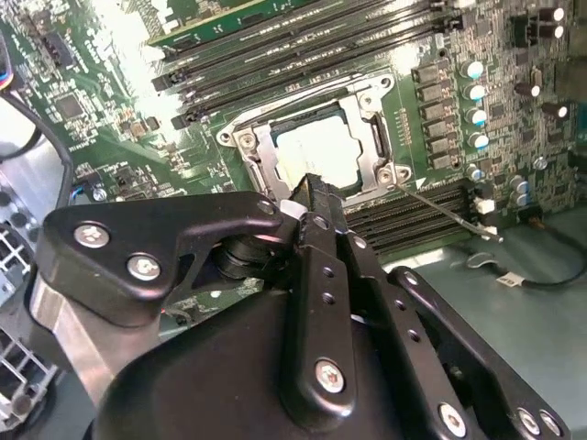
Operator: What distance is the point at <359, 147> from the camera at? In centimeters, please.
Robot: 20.8 centimeters
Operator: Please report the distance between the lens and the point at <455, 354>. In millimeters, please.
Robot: 98 millimeters
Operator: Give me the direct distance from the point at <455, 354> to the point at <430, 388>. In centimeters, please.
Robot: 3.4 centimeters
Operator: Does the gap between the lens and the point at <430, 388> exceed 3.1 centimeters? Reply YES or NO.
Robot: YES
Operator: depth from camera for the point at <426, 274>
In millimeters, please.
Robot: 241 millimeters
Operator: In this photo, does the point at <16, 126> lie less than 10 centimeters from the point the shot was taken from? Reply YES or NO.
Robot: NO
